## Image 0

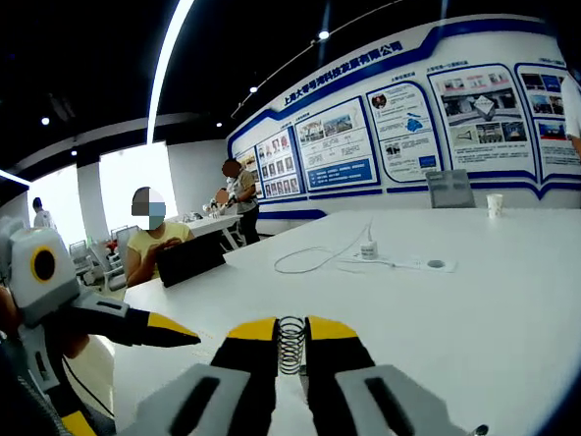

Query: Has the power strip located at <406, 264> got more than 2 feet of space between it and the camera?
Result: no
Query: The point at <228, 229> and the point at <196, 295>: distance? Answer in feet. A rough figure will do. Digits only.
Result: 6
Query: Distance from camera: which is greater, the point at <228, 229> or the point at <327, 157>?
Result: point at <327, 157>
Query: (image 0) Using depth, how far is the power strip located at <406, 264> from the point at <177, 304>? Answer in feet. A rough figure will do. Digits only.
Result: 2
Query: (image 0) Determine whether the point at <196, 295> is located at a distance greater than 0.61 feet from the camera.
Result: yes
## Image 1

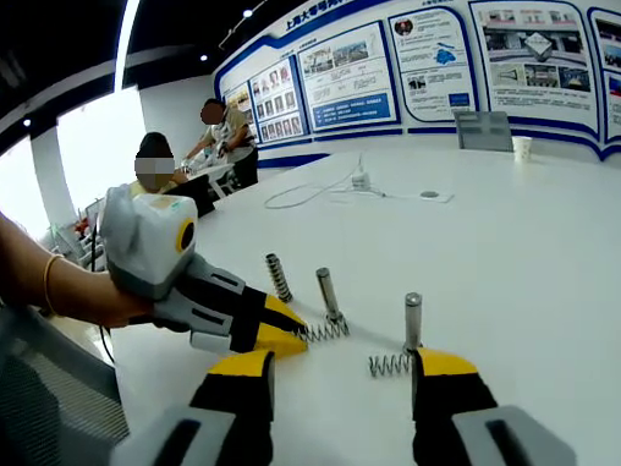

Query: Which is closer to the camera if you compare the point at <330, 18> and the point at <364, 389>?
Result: point at <364, 389>
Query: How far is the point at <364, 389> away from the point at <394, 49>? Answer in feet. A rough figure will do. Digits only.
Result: 8
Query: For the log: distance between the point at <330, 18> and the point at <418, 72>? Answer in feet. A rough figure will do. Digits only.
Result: 4
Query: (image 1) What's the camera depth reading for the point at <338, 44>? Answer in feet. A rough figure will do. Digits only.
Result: 7
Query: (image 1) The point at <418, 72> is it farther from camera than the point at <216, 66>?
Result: no
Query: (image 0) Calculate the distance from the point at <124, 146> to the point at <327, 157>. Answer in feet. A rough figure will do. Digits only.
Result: 14
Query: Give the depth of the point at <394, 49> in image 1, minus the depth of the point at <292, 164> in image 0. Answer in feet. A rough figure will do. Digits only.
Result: -5
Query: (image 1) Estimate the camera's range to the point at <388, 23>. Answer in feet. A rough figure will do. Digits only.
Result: 6
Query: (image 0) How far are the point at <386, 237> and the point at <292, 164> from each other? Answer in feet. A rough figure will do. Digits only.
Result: 9
